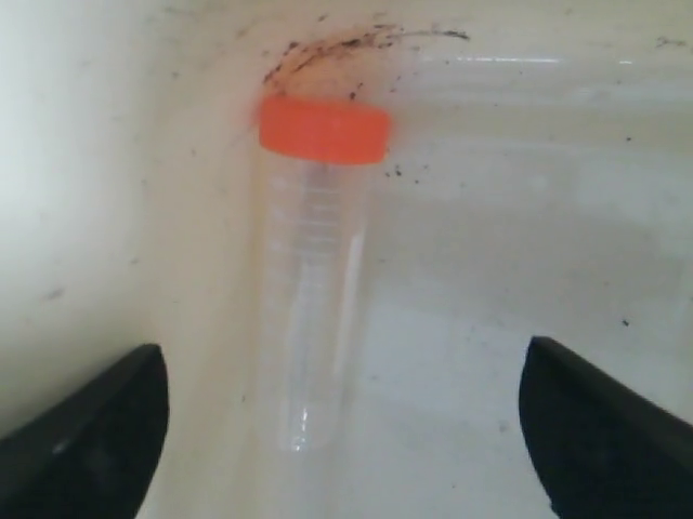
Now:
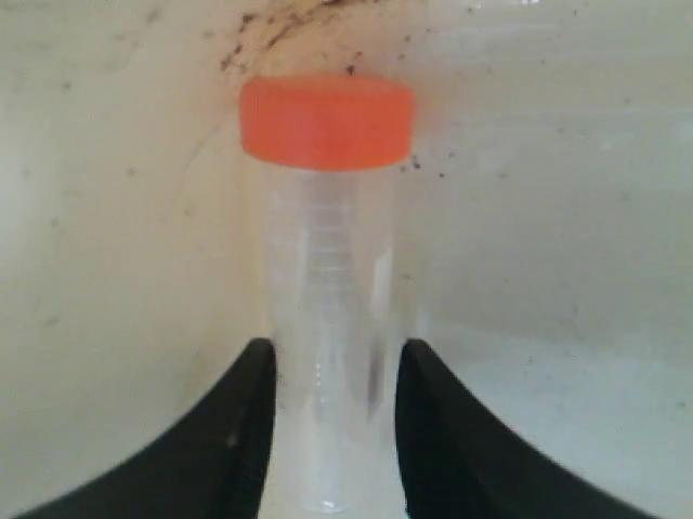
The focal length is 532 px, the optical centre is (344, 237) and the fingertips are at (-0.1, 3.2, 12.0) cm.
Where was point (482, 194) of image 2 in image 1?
[444, 198]
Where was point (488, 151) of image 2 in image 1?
[451, 167]
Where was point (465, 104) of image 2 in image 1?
[437, 131]
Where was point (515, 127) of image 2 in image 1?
[472, 151]
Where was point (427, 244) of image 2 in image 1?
[401, 235]
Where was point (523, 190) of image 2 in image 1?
[474, 199]
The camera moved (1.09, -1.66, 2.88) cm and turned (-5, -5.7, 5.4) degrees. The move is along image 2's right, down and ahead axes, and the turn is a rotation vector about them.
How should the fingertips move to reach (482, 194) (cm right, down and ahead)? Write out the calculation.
Same point in image 1: (444, 198)
Lens distortion: small
Without the rotation = (444, 198) rotated by (5, 5.7, -5.4) degrees = (495, 137)
Disparity in y = 137 - 194 = -57 px
Pixels from centre = 137 - 237 = -100 px
Depth = (focal length · move down - pixels from centre · move ahead) / disparity = (532 · (-1.66) - (-100) · 2.88) / (-57) = (-883.12 - (-288)) / (-57) = -595.12 / (-57) = 10.4 cm
Right of the camera = (x - centre x) · depth / focal length = (482 - 344) · 10.4 / 532 = 2.7 cm
Down from the camera = (y - centre y) · depth / focal length = (194 - 237) · 10.4 / 532 = -0.8 cm
Offset = (right, down, depth) - fingertips = (2.7, -0.8, 10.4) - (-0.1, 3.2, 12.0) = (2.8, -4.0, -1.6) cm
If I closed now, would that point be between the fingertips? no
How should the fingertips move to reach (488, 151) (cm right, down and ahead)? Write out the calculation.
Same point in image 1: (451, 167)
Lens distortion: small
Without the rotation = (451, 167) rotated by (5, 5.7, -5.4) degrees = (500, 104)
Disparity in y = 104 - 151 = -47 px
Pixels from centre = 104 - 237 = -133 px
Depth = (focal length · move down - pixels from centre · move ahead) / disparity = (532 · (-1.66) - (-133) · 2.88) / (-47) = (-883.12 - (-383.04)) / (-47) = -500.08 / (-47) = 10.6 cm
Right of the camera = (x - centre x) · depth / focal length = (488 - 344) · 10.6 / 532 = 2.9 cm
Down from the camera = (y - centre y) · depth / focal length = (151 - 237) · 10.6 / 532 = -1.7 cm
Offset = (right, down, depth) - fingertips = (2.9, -1.7, 10.6) - (-0.1, 3.2, 12.0) = (3.0, -4.9, -1.4) cm
If I closed now, would that point be between the fingertips? no
